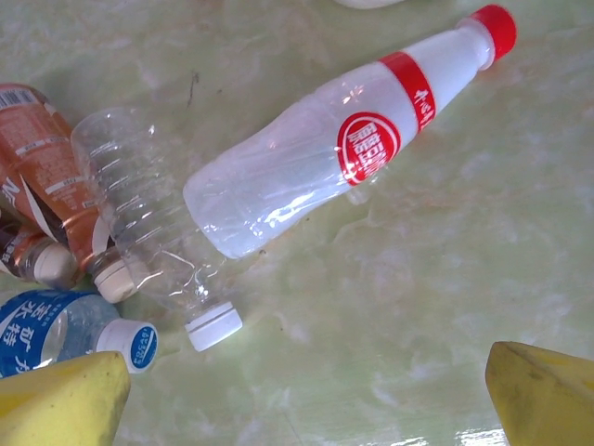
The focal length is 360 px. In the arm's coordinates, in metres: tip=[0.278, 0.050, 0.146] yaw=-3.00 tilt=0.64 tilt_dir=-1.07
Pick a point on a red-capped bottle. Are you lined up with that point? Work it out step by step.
Red-capped bottle: pixel (325, 167)
Where the gripper would land if it went straight down: (361, 315)
Gap right in the image ≈ -0.010 m
Gap up in the image ≈ 0.080 m
Image right, in the arm's axes = (cos(yaw), sin(yaw)) = (cos(-3.00), sin(-3.00)) = (-0.990, -0.141)
Image up, in the arm's axes = (-sin(yaw), cos(yaw)) = (0.141, -0.990)
Move = gap right * image right + gap up * image up = -0.010 * (-0.990, -0.141) + 0.080 * (0.141, -0.990) = (0.021, -0.078) m
New position = tip + move = (0.278, 0.050) + (0.021, -0.078) = (0.299, -0.028) m
Distance to move = sqrt(0.021^2 + (-0.078)^2) = 0.081 m
Lined up (within 0.02 m)? 0.081 >= 0.02, so no
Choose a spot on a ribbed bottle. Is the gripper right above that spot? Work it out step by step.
Ribbed bottle: pixel (149, 224)
Where the gripper would land if it went straight down: (361, 315)
Gap right in the image ≈ -0.119 m
Gap up in the image ≈ 0.057 m
Image right, in the arm's axes = (cos(yaw), sin(yaw)) = (cos(-3.00), sin(-3.00)) = (-0.990, -0.141)
Image up, in the arm's axes = (-sin(yaw), cos(yaw)) = (0.141, -0.990)
Move = gap right * image right + gap up * image up = -0.119 * (-0.990, -0.141) + 0.057 * (0.141, -0.990) = (0.126, -0.040) m
New position = tip + move = (0.278, 0.050) + (0.126, -0.040) = (0.404, 0.010) m
Distance to move = sqrt(0.126^2 + (-0.040)^2) = 0.132 m
Lined up (within 0.02 m)? 0.132 >= 0.02, so no
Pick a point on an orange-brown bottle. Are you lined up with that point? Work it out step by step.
Orange-brown bottle: pixel (46, 177)
Where the gripper would land if it went straight down: (361, 315)
Gap right in the image ≈ -0.186 m
Gap up in the image ≈ 0.089 m
Image right, in the arm's axes = (cos(yaw), sin(yaw)) = (cos(-3.00), sin(-3.00)) = (-0.990, -0.141)
Image up, in the arm's axes = (-sin(yaw), cos(yaw)) = (0.141, -0.990)
Move = gap right * image right + gap up * image up = -0.186 * (-0.990, -0.141) + 0.089 * (0.141, -0.990) = (0.197, -0.062) m
New position = tip + move = (0.278, 0.050) + (0.197, -0.062) = (0.475, -0.012) m
Distance to move = sqrt(0.197^2 + (-0.062)^2) = 0.207 m
Lined up (within 0.02 m)? 0.207 >= 0.02, so no
